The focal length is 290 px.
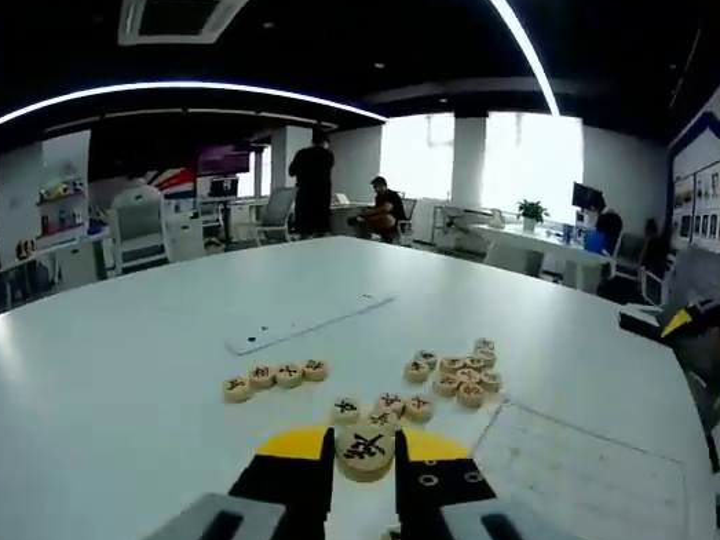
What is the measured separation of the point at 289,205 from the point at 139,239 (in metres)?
1.289

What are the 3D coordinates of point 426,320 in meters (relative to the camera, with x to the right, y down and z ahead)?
(0.103, 0.077, 0.439)

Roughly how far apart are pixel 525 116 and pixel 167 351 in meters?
5.192

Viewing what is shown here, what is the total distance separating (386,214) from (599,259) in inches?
105.56

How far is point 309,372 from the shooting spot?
0.278 m

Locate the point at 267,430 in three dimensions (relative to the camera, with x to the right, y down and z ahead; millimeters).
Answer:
(-77, 132, 206)

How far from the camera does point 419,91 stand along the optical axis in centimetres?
399.8

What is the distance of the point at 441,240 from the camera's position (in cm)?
478.6

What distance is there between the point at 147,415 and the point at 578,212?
4.753m

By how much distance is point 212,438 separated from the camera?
0.613 ft

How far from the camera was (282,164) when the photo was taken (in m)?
5.973

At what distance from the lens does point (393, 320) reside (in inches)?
17.08

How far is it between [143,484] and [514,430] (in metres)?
0.312

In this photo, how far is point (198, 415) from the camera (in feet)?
0.689

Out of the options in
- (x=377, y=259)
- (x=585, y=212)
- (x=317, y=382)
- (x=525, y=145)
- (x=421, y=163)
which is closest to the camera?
(x=317, y=382)

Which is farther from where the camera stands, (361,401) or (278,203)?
(278,203)

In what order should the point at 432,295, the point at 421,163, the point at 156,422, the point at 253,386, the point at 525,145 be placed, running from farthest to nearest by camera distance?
the point at 421,163, the point at 525,145, the point at 432,295, the point at 253,386, the point at 156,422

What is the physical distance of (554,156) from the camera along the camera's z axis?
11.531ft

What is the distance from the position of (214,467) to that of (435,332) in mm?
327

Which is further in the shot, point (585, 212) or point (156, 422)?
point (585, 212)

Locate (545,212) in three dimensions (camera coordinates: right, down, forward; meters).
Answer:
(2.044, -0.677, 2.699)

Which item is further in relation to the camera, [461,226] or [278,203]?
[461,226]

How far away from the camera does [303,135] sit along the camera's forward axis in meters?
6.059
